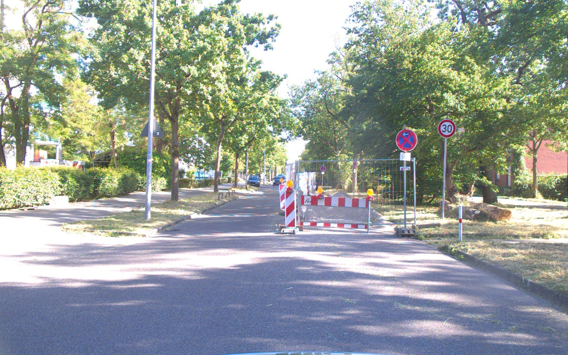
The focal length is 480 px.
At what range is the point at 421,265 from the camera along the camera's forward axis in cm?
869

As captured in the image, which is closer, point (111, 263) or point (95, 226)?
point (111, 263)

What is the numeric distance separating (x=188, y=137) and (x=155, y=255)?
33.7m

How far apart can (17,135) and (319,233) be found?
63.0ft

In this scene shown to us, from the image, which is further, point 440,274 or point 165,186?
point 165,186

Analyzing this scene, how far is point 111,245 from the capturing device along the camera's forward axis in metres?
11.3

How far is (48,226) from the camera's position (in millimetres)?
13819

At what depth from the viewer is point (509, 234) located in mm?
12902

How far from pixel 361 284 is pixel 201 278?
2.45 meters

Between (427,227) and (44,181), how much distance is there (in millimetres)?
15192

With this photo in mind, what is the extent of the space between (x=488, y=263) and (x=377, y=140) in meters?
19.6

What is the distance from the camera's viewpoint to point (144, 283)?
7.09m

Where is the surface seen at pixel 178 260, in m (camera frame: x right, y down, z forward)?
(-2.13, 1.57, 9.23)

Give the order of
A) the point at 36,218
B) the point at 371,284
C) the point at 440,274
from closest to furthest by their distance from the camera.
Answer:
the point at 371,284 < the point at 440,274 < the point at 36,218

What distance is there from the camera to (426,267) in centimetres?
847

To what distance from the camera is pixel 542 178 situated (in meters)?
37.8

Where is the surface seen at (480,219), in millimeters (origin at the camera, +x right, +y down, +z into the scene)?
(6503, 1434, 16179)

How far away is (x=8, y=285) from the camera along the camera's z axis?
7.00m

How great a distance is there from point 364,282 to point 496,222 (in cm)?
992

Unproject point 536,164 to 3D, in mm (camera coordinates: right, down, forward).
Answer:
(22219, -828, 42764)

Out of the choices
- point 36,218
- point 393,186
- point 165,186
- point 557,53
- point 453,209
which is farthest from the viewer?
point 165,186

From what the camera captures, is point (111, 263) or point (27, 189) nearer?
point (111, 263)

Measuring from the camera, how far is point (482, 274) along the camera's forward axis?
795cm
